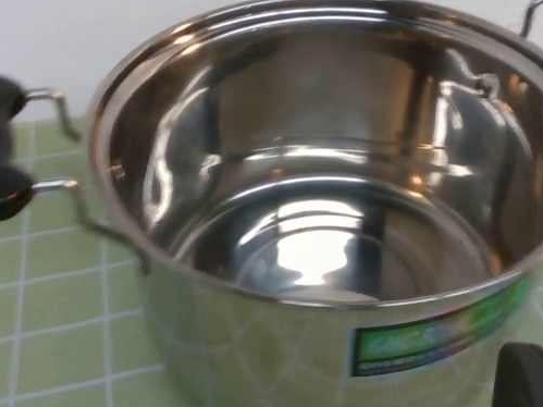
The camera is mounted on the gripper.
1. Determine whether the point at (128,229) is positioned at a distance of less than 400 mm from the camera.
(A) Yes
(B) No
A
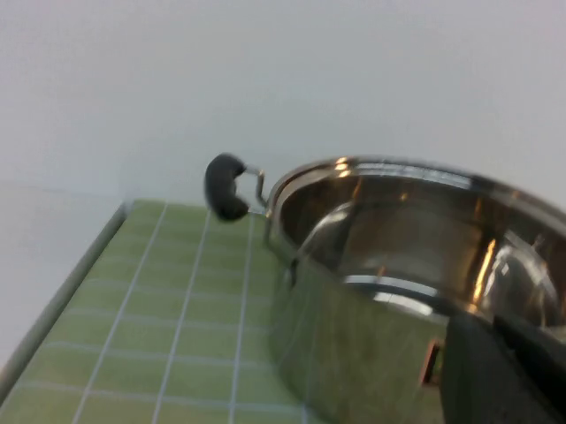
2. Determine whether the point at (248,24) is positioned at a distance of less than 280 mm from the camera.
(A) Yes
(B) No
B
